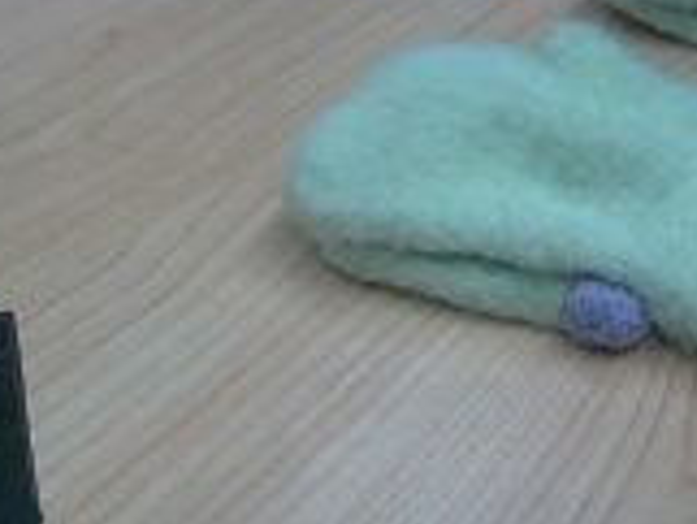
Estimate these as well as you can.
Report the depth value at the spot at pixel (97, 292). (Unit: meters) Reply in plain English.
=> Seen from the camera, the spot at pixel (97, 292) lies at a depth of 0.203m.
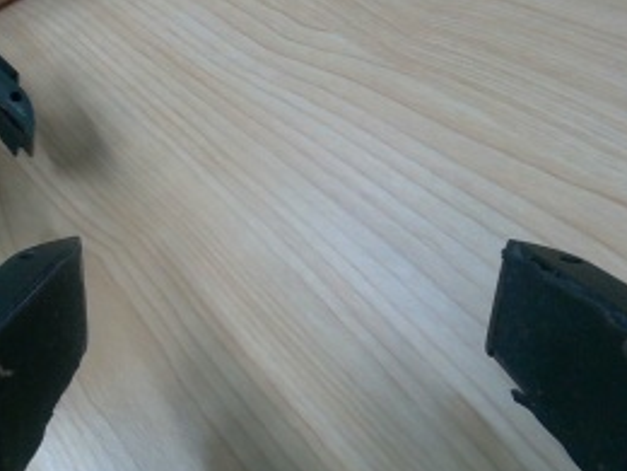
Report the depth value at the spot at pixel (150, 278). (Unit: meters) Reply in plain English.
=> Seen from the camera, the spot at pixel (150, 278) lies at a depth of 0.148m.
